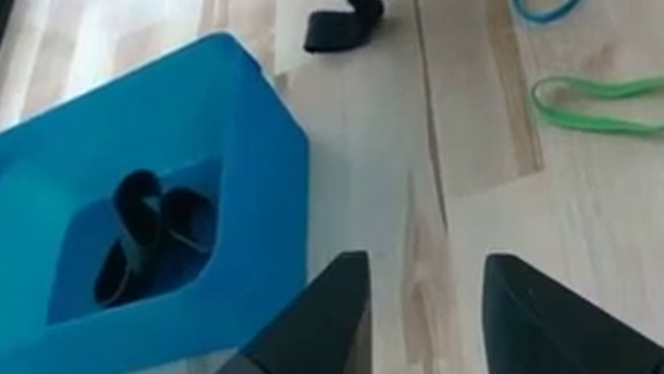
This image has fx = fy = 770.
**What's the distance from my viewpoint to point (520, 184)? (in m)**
0.300 m

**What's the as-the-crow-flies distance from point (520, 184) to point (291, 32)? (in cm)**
17.9 cm

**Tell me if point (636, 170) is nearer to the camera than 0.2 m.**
No

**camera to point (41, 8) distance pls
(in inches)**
24.2 in

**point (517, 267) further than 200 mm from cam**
No

